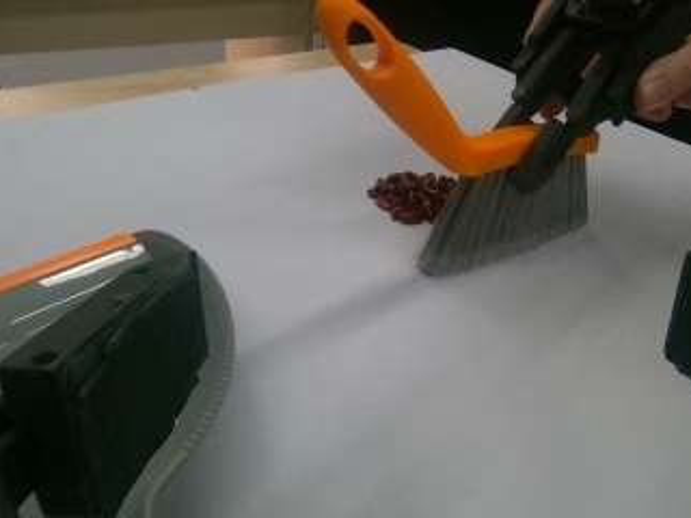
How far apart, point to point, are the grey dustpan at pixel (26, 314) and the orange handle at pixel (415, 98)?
7.6 inches.
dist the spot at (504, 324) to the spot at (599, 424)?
2.6 inches.
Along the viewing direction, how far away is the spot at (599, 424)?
7.9 inches.
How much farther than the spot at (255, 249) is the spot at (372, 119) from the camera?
6.3 inches.
